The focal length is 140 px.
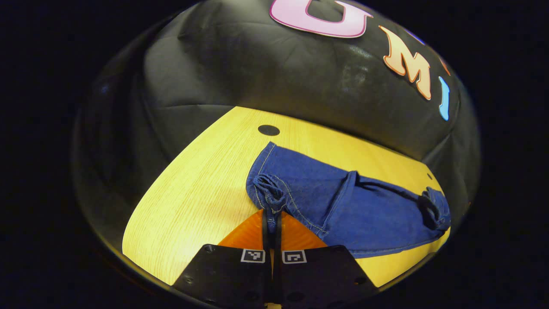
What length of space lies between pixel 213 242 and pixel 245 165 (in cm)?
12.6

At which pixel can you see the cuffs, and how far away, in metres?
(269, 198), 0.140 metres

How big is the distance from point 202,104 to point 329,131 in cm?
35.3

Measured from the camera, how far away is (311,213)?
0.141 m

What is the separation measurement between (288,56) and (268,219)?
12.79 inches

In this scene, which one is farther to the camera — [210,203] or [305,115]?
[305,115]

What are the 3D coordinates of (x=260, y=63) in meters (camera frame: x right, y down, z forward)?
(-0.030, -0.229, 0.243)

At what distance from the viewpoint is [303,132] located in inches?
12.00

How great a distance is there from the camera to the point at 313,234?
86 mm

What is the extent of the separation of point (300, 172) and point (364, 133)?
0.287 metres

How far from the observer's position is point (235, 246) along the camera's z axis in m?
0.069

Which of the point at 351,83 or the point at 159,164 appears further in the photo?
the point at 159,164

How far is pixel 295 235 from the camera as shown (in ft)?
0.284

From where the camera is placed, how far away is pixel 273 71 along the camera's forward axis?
0.257 meters

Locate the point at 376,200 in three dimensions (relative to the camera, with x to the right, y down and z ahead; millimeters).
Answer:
(170, 85, 171)

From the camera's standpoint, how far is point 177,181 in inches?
5.63

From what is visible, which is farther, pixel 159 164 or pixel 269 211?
pixel 159 164

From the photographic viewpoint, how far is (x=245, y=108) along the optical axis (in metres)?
0.346
